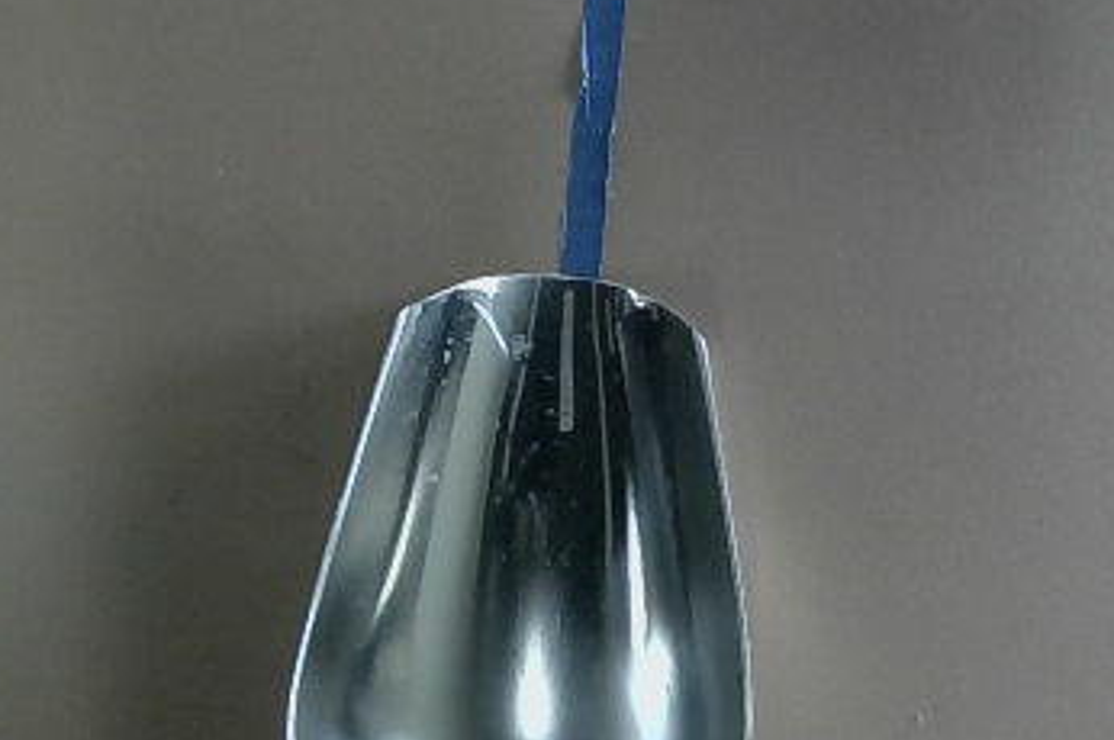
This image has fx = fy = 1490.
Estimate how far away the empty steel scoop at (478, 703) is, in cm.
31.9
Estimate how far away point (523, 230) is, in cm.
35.6
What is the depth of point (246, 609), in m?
0.358
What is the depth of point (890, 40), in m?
0.353
